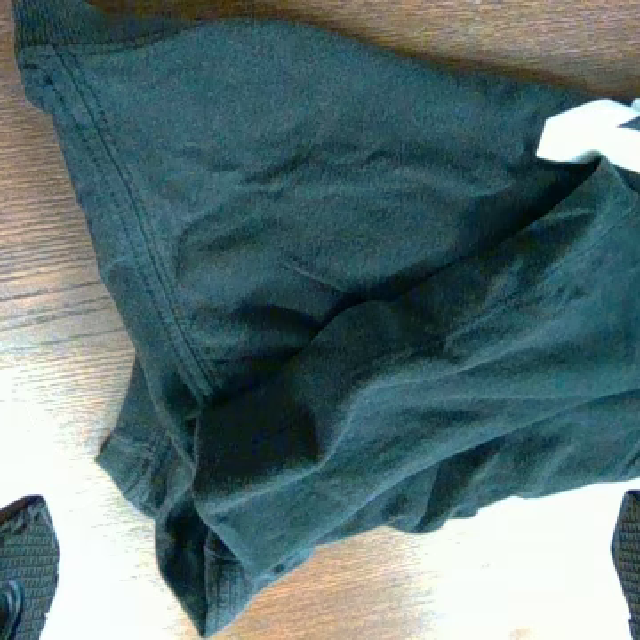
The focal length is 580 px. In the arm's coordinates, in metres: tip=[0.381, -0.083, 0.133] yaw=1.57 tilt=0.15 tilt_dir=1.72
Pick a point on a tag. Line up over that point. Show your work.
Tag: pixel (632, 143)
Going straight down, the gripper lands at: (283, 261)
Offset right in the image ≈ 0.129 m
Offset up in the image ≈ 0.043 m
Image right, in the arm's axes = (cos(yaw), sin(yaw)) = (cos(1.57), sin(1.57)) = (0.001, 1.000)
Image up, in the arm's axes = (-sin(yaw), cos(yaw)) = (-1.000, 0.001)
Move = offset right × image right + offset up × image up = 0.129 × (0.001, 1.000) + 0.043 × (-1.000, 0.001) = (-0.043, 0.129) m
Goal = tip + move = (0.381, -0.083) + (-0.043, 0.129) = (0.338, 0.046) m
Length of the move = √((-0.043)² + 0.129²) = 0.136 m
Lined up before the move (within 0.02 m)? 0.136 ≥ 0.02, so no
